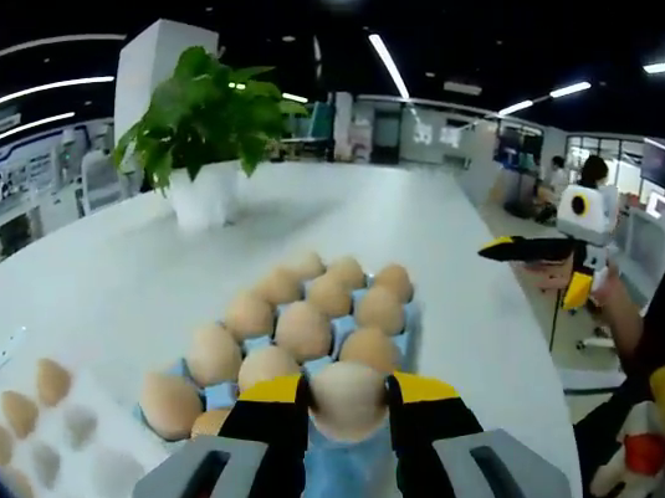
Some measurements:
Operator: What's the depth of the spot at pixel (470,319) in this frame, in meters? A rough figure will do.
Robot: 0.26 meters
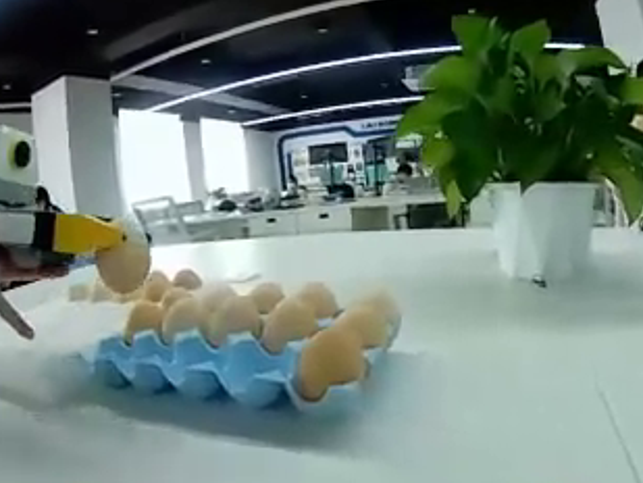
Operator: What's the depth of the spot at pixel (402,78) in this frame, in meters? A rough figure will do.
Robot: 5.84 meters
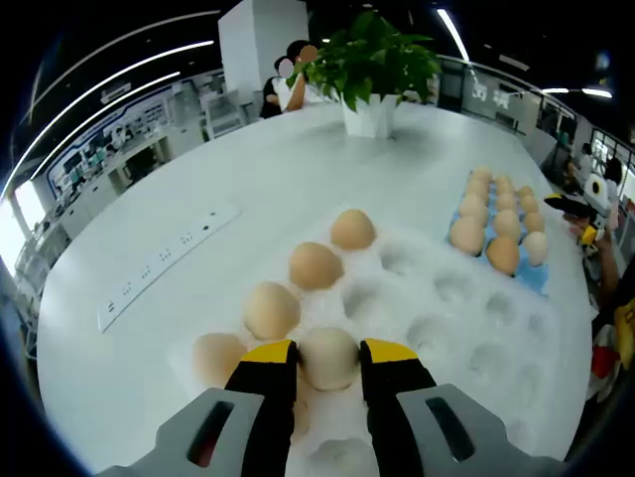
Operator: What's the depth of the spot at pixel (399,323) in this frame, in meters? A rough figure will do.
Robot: 0.13 meters
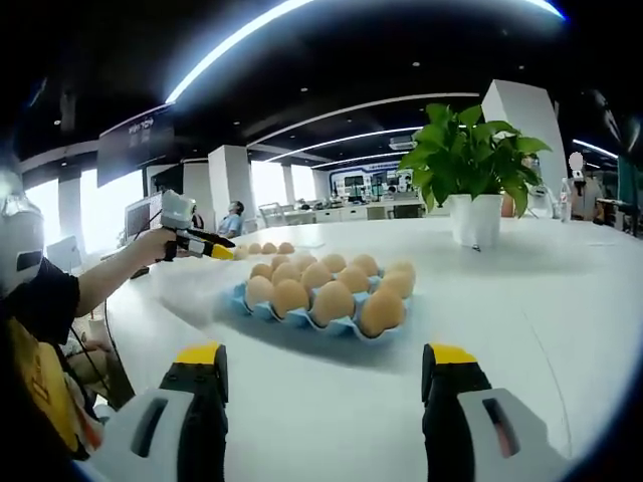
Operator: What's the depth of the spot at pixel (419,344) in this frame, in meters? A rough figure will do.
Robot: 0.17 meters
